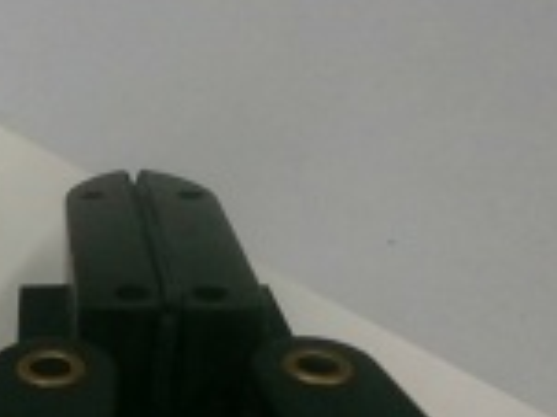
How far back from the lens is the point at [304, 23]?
Approximately 19.0 centimeters.

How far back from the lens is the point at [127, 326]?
Approximately 8.0 centimeters.

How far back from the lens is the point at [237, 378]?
Approximately 8.3 centimeters.

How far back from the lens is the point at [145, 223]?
Approximately 9.7 centimeters.

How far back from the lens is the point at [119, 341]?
Approximately 8.0 centimeters.

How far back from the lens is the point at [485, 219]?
Approximately 16.6 centimeters.

